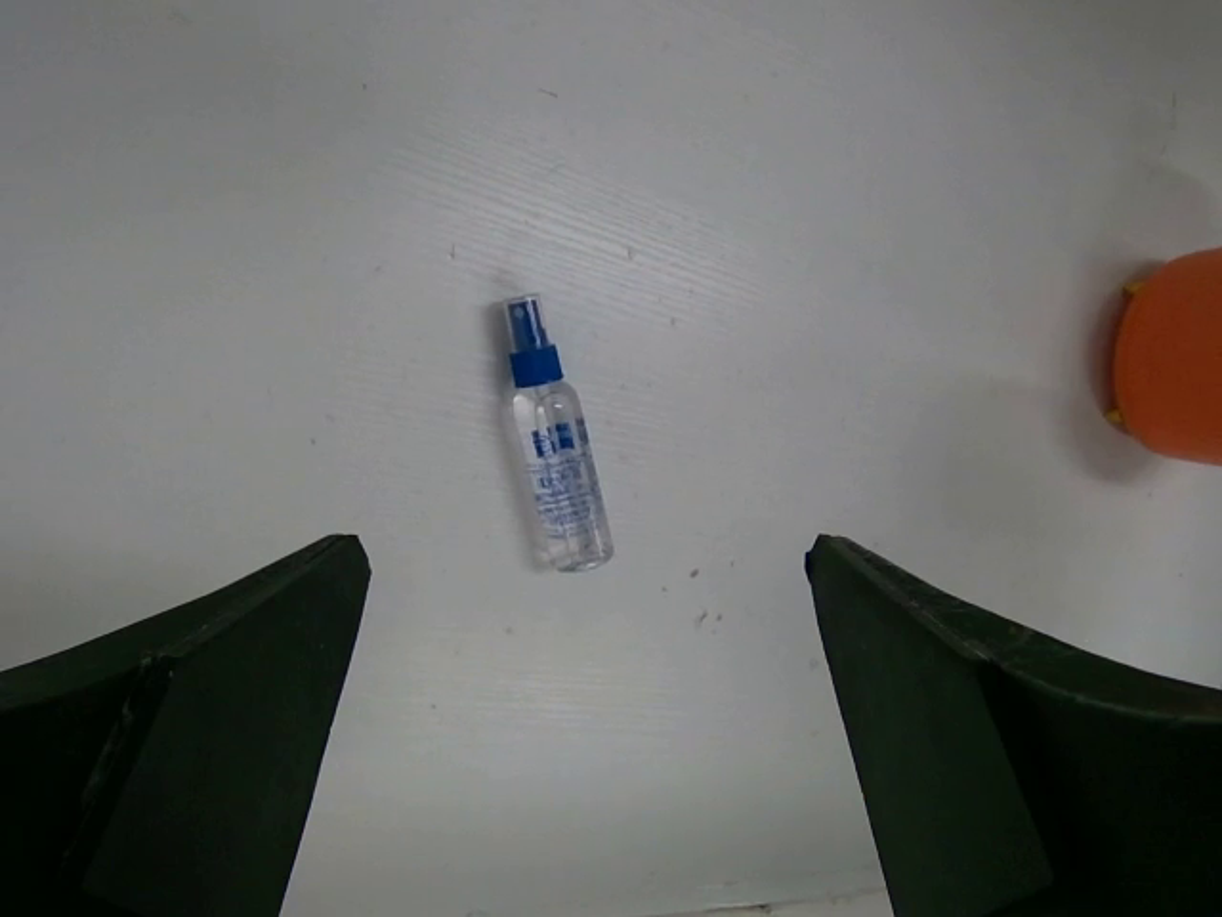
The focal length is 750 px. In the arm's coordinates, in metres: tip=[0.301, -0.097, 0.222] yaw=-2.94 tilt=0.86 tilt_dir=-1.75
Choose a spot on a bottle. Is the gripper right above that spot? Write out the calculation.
Bottle: pixel (548, 421)
Spot straight below the gripper: (421, 458)
Gap right in the picture ≈ 0.054 m
Gap up in the picture ≈ 0.016 m
Picture right, in the arm's axes = (cos(yaw), sin(yaw)) = (cos(-2.94), sin(-2.94)) = (-0.980, -0.200)
Picture up, in the arm's axes = (-sin(yaw), cos(yaw)) = (0.200, -0.980)
Move = gap right × picture right + gap up × picture up = 0.054 × (-0.980, -0.200) + 0.016 × (0.200, -0.980) = (-0.050, -0.026) m
Goal = tip + move = (0.301, -0.097) + (-0.050, -0.026) = (0.251, -0.123) m
Distance to move = √((-0.050)² + (-0.026)²) = 0.056 m
Lined up (within 0.02 m)? 0.056 ≥ 0.02, so no
